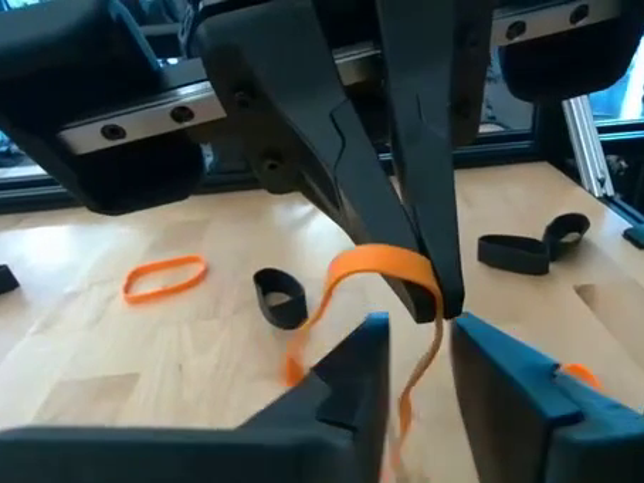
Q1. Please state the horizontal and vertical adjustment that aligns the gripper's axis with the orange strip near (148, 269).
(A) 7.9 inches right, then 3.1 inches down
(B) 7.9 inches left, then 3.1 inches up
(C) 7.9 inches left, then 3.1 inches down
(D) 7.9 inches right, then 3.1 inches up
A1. C

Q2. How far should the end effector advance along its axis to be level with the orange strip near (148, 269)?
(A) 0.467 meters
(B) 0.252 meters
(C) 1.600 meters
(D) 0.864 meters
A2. B

